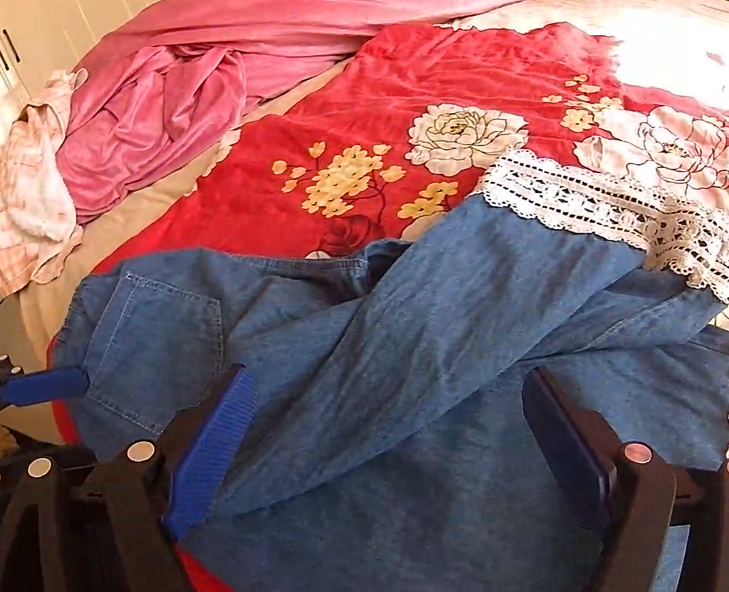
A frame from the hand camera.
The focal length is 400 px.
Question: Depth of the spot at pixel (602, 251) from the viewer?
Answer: 18.8 cm

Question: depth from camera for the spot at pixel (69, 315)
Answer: 26.1 cm

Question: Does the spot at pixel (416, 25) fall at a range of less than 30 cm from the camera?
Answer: no

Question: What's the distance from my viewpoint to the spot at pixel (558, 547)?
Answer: 12.2 cm

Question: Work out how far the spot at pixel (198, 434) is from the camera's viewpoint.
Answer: 8.4 cm

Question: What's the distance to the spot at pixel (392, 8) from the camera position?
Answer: 59.5 cm

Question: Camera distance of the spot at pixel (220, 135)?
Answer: 53.0 cm

